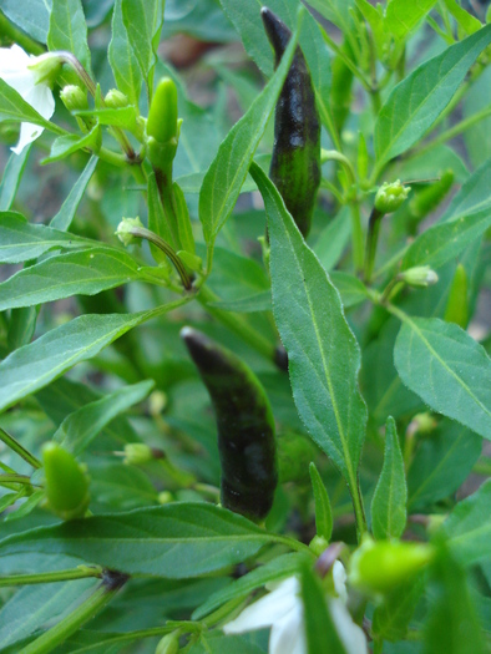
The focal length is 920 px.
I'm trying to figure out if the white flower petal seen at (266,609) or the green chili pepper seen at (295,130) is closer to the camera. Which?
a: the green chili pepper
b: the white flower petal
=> b: the white flower petal
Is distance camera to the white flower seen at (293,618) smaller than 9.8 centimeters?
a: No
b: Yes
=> a: No
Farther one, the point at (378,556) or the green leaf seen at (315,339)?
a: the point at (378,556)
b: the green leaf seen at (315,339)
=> b: the green leaf seen at (315,339)
